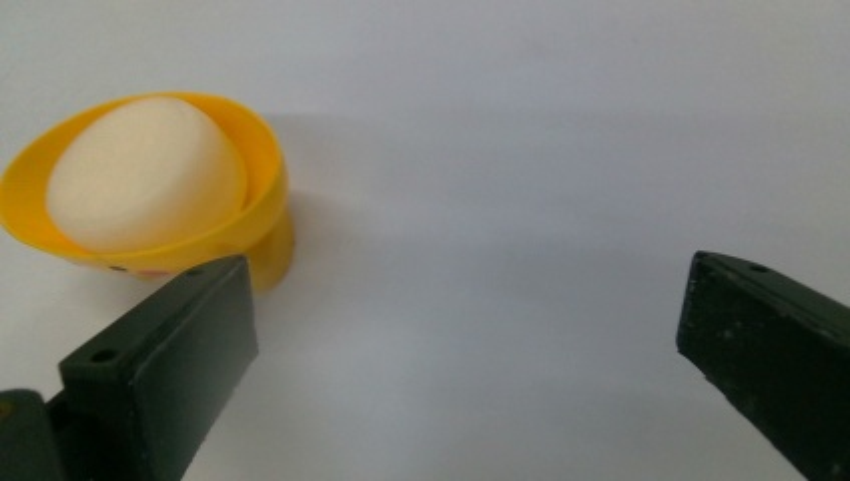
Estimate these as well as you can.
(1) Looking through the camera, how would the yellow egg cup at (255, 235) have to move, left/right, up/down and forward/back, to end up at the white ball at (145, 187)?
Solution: Left by 0.035 meters, then up by 0.016 meters, then back by 0.007 meters
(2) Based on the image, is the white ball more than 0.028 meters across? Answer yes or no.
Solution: Yes
